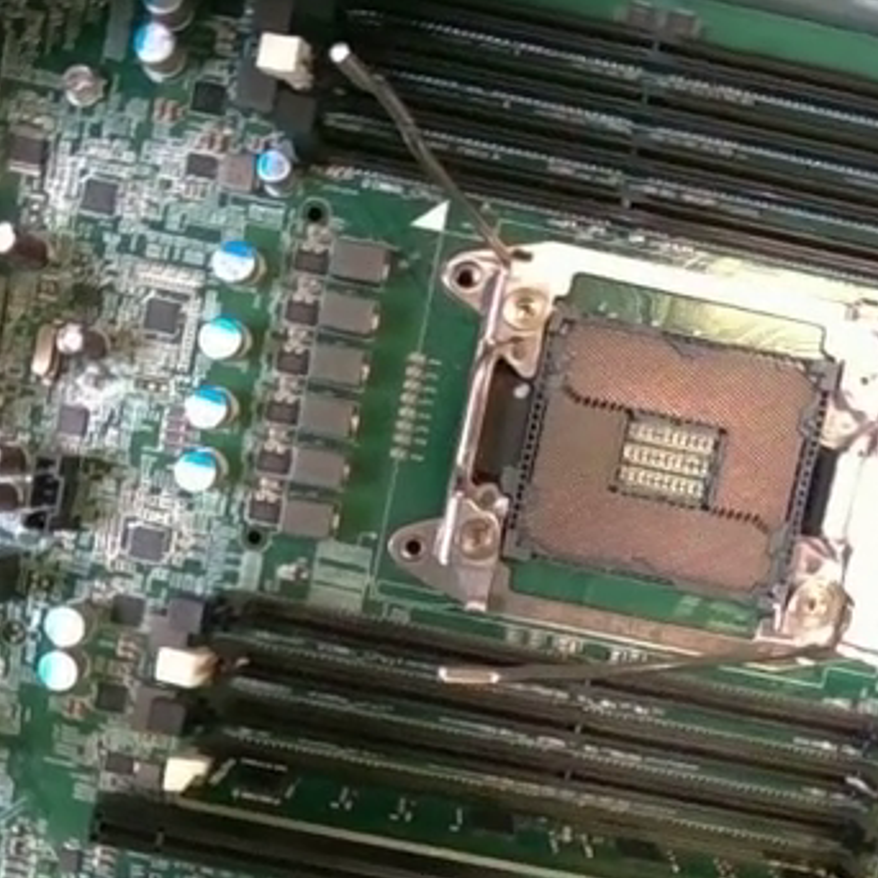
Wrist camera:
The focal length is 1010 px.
**Should the camera pan right to bring the ram to the centre of the shot?
a: yes b: no**
a

**For someone standing behind the camera and looking the same way, is the ram to their right or left?
a: left b: right**
b

